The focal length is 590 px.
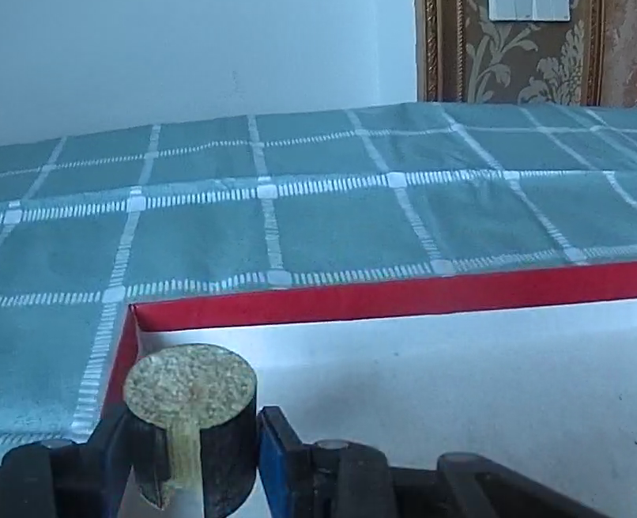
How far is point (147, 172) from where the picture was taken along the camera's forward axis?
43.1 centimetres

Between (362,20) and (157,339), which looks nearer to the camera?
(157,339)

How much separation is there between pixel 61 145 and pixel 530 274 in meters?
0.419

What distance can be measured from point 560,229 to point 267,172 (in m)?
0.208

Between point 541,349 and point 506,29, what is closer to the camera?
point 541,349

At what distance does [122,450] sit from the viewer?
4.40 inches

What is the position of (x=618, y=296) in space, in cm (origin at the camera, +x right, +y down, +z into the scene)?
(14.4, 1.7, 25.4)

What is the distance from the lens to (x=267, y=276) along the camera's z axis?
12.12 inches

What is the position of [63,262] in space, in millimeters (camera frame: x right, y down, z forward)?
(-147, 2, 319)

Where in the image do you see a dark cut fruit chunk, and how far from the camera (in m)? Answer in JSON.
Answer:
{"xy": [192, 419], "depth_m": 0.120}

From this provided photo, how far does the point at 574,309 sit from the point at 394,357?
90 mm

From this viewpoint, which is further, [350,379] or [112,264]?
[112,264]

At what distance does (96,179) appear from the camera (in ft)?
1.402

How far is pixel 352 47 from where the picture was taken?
782 millimetres

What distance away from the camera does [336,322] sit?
24.0 centimetres

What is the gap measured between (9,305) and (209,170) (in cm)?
18.9

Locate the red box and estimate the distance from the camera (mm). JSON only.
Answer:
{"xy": [442, 289], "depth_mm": 243}

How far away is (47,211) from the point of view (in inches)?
14.70

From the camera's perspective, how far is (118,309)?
281 mm
